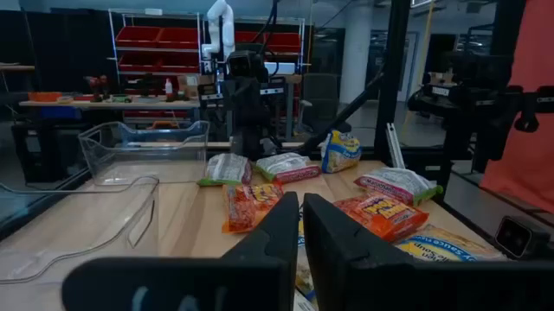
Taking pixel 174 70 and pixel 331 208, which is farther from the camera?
pixel 174 70

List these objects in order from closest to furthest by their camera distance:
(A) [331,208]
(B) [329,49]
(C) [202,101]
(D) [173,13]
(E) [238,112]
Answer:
(A) [331,208] < (C) [202,101] < (E) [238,112] < (D) [173,13] < (B) [329,49]

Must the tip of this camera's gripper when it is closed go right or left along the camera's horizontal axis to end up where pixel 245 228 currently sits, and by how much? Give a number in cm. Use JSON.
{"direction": "left", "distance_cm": 6.3}

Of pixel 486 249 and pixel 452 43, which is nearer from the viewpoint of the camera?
pixel 486 249

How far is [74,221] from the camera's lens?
1.516ft

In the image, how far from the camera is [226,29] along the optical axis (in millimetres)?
2513

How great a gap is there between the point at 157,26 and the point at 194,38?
21.15 inches

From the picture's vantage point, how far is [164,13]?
375.6 centimetres

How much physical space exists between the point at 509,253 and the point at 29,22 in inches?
198.63

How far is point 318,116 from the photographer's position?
3719mm

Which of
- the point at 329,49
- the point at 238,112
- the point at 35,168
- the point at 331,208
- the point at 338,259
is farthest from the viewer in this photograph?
the point at 329,49

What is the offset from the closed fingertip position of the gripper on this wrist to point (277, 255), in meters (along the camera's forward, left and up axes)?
(-0.049, 0.010, -0.002)

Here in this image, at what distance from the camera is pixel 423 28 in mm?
3963

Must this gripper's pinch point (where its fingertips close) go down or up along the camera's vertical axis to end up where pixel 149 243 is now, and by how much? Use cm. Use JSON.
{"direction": "down", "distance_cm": 10.6}

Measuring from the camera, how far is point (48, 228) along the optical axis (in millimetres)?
441

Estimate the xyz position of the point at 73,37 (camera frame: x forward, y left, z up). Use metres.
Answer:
(3.676, 2.728, 1.604)

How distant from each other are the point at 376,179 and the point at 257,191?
0.253 m

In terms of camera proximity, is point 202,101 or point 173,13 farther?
point 173,13

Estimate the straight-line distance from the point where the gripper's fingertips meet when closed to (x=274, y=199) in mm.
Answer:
394

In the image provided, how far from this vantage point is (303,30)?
417.1 centimetres

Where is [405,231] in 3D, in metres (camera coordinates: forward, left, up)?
(0.426, -0.194, -0.113)

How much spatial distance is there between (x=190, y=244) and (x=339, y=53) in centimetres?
458.7

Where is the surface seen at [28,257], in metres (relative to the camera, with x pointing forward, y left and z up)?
(0.373, 0.336, -0.134)

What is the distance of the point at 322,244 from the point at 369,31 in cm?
494.7

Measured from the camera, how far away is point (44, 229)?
43.8cm

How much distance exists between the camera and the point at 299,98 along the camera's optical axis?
375.1 centimetres

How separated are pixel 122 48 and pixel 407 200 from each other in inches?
171.25
